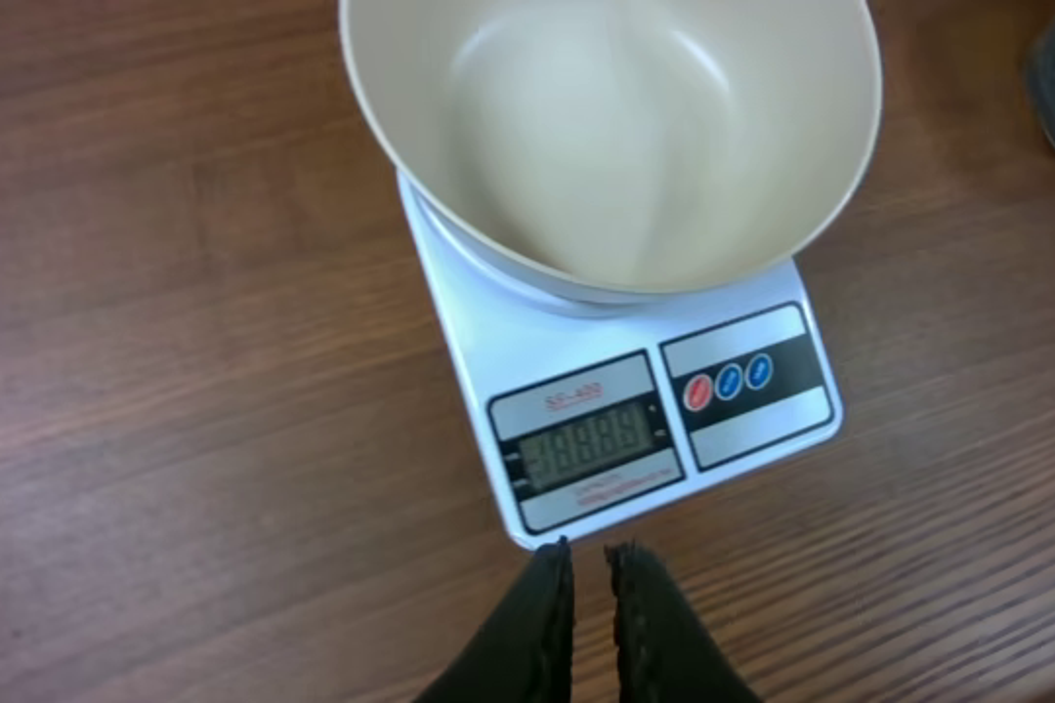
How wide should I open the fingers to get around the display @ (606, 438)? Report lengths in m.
0.020 m

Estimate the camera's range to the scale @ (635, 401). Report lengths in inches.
10.1 in

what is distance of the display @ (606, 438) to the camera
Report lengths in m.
0.253 m

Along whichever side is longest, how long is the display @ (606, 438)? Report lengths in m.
0.051 m

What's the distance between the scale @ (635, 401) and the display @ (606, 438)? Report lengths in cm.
1.9 cm

